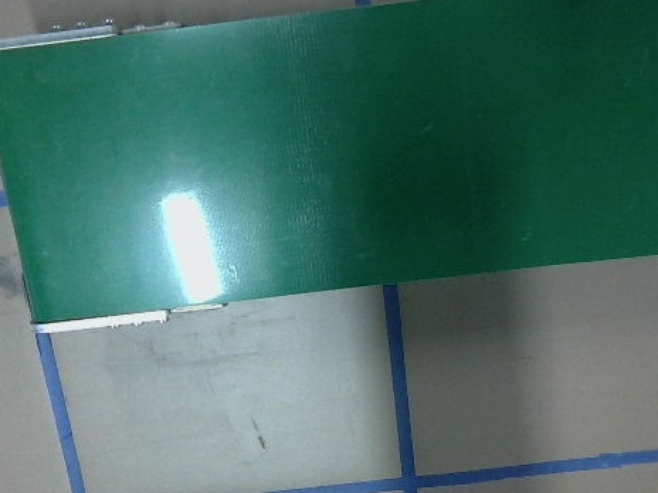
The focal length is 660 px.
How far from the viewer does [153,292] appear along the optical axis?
376mm

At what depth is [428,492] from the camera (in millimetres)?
470

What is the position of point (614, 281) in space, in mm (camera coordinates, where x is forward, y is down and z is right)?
(442, 24, 193)

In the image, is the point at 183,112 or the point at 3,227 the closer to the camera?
the point at 183,112

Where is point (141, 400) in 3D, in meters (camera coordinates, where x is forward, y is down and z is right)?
(0.460, 0.109, -0.133)

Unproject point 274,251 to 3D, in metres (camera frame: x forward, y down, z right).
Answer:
(0.372, 0.003, -0.031)

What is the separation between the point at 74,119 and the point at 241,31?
10.3cm

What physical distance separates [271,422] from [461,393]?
0.447ft

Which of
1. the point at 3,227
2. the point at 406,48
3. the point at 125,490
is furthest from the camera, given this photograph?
the point at 125,490

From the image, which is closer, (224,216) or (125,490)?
(224,216)

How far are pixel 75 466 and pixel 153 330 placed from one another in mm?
120

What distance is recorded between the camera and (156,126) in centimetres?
36.3

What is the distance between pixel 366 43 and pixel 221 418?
0.272m

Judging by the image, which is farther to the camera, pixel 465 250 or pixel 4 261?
pixel 4 261

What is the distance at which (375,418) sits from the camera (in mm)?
461

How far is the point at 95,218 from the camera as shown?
1.215 ft

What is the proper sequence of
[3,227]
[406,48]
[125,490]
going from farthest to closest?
[125,490] → [3,227] → [406,48]

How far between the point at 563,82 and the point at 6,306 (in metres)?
0.383

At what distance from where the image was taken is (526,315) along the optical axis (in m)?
0.446

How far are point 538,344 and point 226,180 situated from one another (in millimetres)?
242

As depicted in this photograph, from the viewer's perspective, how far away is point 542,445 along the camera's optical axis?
46.3 cm

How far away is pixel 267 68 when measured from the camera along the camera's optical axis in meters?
0.358

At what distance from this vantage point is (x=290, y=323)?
17.69 inches
